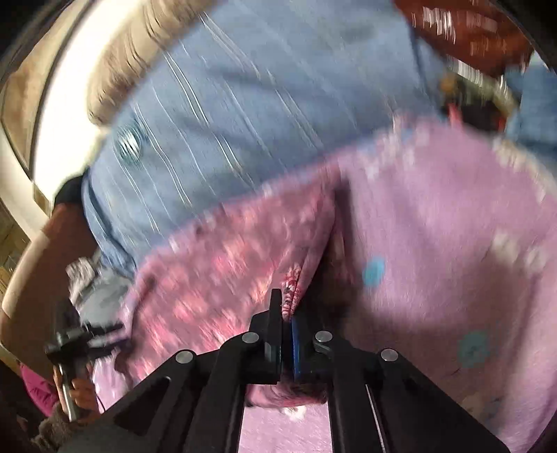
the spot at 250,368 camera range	6.8 centimetres.
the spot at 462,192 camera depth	13.5 centimetres.
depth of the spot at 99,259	63.8 centimetres.
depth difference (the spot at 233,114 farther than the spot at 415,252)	19.1 centimetres.
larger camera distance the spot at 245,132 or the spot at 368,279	The spot at 245,132.
